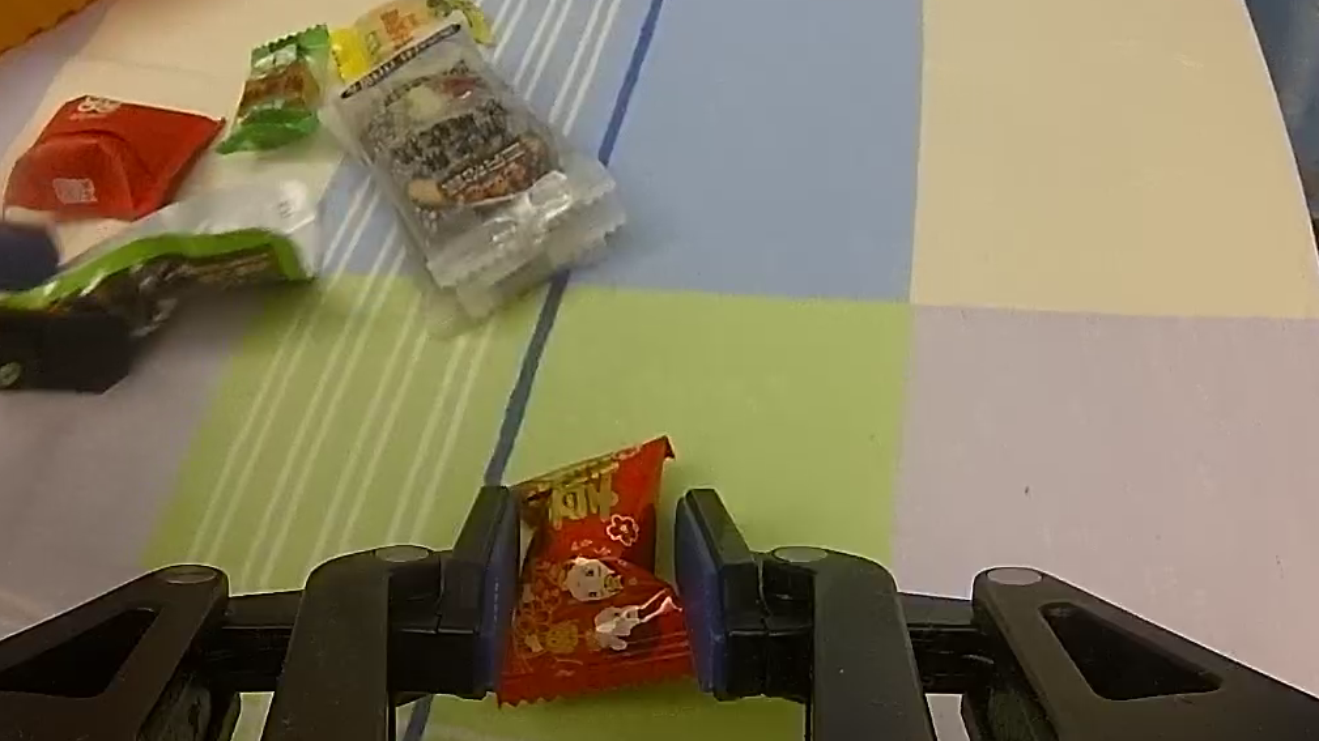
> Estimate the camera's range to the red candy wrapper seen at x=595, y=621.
13.3 cm
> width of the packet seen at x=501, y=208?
3.9 cm
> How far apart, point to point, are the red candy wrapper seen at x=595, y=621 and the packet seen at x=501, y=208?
9.9 cm
